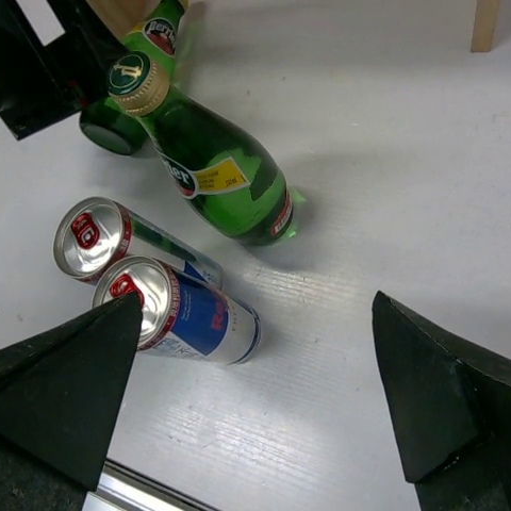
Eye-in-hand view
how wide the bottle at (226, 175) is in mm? approx. 48 mm
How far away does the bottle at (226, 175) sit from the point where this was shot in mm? approx. 253 mm
